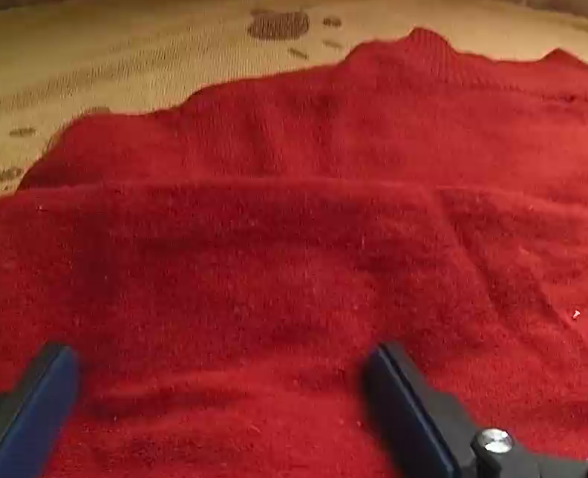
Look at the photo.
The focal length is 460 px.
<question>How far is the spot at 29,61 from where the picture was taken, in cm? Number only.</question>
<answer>21.1</answer>
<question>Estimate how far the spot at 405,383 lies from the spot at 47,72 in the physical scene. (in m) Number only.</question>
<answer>0.225</answer>
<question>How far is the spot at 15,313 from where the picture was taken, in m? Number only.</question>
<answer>0.109</answer>
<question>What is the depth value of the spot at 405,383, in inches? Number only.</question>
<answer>3.9</answer>
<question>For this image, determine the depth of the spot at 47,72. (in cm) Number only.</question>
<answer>20.6</answer>
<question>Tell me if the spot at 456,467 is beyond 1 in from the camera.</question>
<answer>Yes.</answer>
